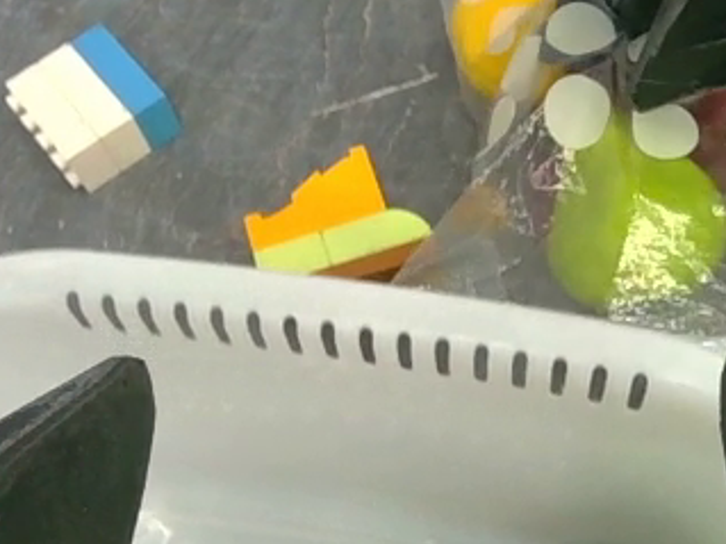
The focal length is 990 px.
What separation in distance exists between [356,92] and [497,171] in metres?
0.142

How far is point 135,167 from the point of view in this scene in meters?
0.516

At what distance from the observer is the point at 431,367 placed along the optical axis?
0.304 meters

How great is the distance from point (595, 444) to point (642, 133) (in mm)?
133

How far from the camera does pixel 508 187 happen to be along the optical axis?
1.305 feet

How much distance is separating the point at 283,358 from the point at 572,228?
0.132 m

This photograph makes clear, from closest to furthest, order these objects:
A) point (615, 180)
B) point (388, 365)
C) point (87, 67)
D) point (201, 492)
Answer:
point (388, 365)
point (615, 180)
point (201, 492)
point (87, 67)

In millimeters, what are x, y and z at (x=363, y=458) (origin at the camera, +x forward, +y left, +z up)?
(375, -1, -70)

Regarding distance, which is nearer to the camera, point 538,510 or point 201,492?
point 538,510

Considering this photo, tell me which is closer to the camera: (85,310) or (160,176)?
(85,310)

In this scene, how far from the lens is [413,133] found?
505 millimetres

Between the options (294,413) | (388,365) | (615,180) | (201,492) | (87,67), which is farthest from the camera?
(87,67)

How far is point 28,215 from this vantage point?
511 millimetres

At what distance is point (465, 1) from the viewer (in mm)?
462

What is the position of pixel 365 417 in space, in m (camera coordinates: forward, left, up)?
(0.343, -0.002, -0.050)

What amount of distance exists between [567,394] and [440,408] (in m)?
0.048

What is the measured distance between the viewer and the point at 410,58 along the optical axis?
528 millimetres

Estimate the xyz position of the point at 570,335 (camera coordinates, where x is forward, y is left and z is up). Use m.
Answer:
(0.287, -0.062, -0.019)

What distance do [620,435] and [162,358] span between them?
0.152m

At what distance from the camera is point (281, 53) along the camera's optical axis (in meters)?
0.540

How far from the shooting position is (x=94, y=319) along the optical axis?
32.2cm

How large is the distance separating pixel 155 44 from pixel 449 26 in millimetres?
163
